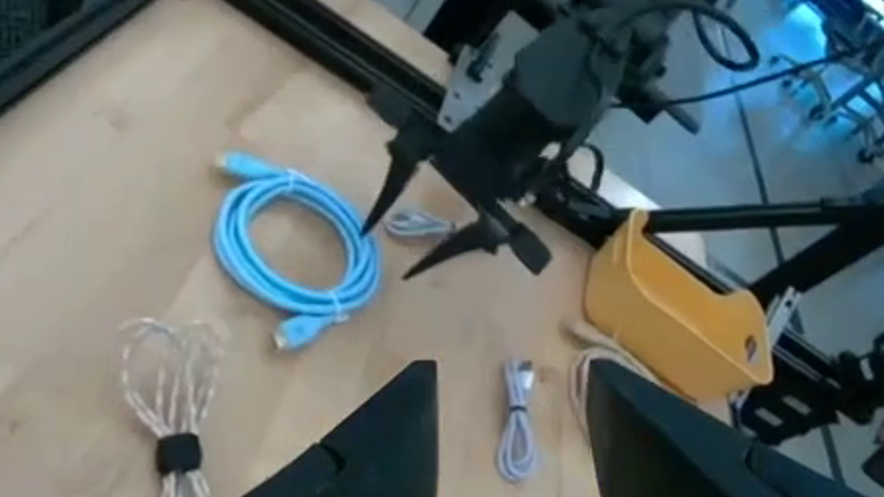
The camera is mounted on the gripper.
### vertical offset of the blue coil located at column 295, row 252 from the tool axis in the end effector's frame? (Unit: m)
Move the gripper 0.108 m down.

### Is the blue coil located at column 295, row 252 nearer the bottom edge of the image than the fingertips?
No.

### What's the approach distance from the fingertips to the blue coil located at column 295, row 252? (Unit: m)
0.390 m in the pointing direction.

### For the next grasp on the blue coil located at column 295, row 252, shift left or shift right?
Left.

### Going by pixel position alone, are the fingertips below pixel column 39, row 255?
Yes.

